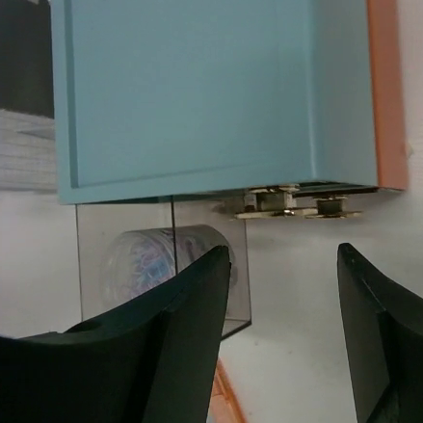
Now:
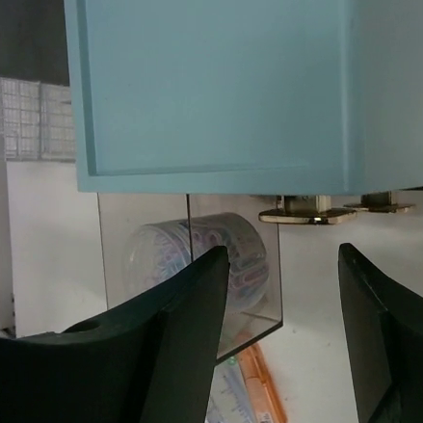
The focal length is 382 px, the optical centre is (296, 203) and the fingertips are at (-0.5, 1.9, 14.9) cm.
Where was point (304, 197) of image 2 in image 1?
[274, 193]
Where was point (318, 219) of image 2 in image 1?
[287, 211]
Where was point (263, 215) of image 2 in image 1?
[238, 213]
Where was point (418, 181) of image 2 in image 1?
[365, 181]
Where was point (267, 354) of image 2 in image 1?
[230, 369]
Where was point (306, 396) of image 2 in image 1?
[270, 407]
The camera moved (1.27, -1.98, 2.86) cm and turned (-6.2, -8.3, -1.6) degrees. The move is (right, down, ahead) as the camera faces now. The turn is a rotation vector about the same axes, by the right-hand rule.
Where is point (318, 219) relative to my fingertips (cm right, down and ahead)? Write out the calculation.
Match in image 1: (287, 211)
Lens distortion: small
Without the rotation = (287, 211) rotated by (6.2, 8.3, 1.6) degrees = (343, 170)
Shift in y = 170 − 219 = -49 px
Pixels from centre = 170 − 203 = -33 px
Depth = (focal length × move down − pixels from centre × move ahead) / shift = (382 × (-1.98) − (-33) × 2.86) / (-49) = (-756.36 − (-94.38)) / (-49) = -661.98 / (-49) = 13.5 cm
Right of the camera = (x − centre x) × depth / focal length = (318 − 296) × 13.5 / 382 = 0.8 cm
Down from the camera = (y − centre y) × depth / focal length = (219 − 203) × 13.5 / 382 = 0.6 cm
Offset = (right, down, depth) − fingertips = (0.8, 0.6, 13.5) − (-0.5, 1.9, 14.9) = (1.3, -1.3, -1.4) cm
Would the fingertips close on that exact spot? no
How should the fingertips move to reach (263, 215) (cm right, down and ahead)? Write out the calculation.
Match in image 1: (238, 213)
Lens distortion: small
Without the rotation = (238, 213) rotated by (6.2, 8.3, 1.6) degrees = (294, 171)
Shift in y = 171 − 215 = -44 px
Pixels from centre = 171 − 203 = -32 px
Depth = (focal length × move down − pixels from centre × move ahead) / shift = (382 × (-1.98) − (-32) × 2.86) / (-44) = (-756.36 − (-91.52)) / (-44) = -664.84 / (-44) = 15.1 cm
Right of the camera = (x − centre x) × depth / focal length = (263 − 296) × 15.1 / 382 = -1.3 cm
Down from the camera = (y − centre y) × depth / focal length = (215 − 203) × 15.1 / 382 = 0.5 cm
Offset = (right, down, depth) − fingertips = (-1.3, 0.5, 15.1) − (-0.5, 1.9, 14.9) = (-0.8, -1.4, 0.2) cm
Would the fingertips close on that exact spot? maybe
